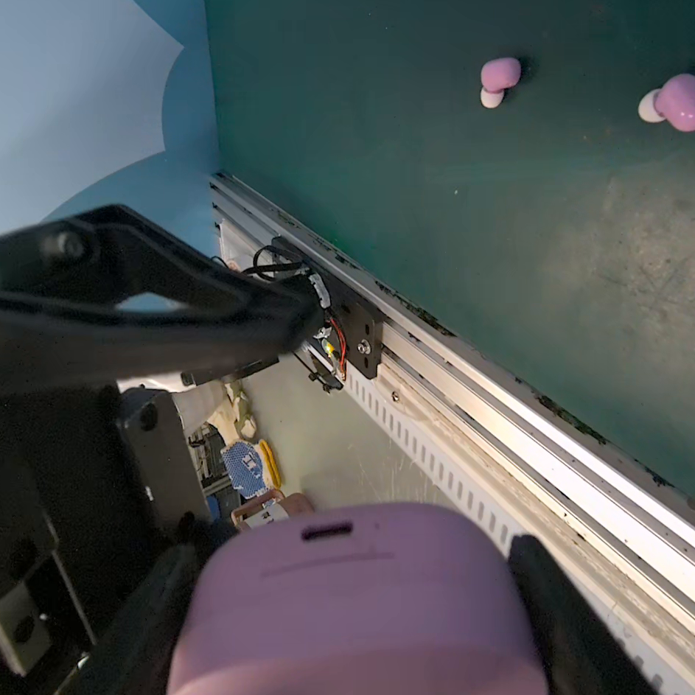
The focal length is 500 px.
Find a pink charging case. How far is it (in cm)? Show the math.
Location: (356, 647)
Opposite edges: (181, 632), (530, 632)
Size in pixels = 530 − 181 = 349 px
True size ≈ 5.0 cm
Depth = focal length × true size / size in pixels = 500 × 5.0 / 349 = 7.2 cm
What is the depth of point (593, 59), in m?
0.23
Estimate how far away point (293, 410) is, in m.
0.68
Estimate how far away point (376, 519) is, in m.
0.08
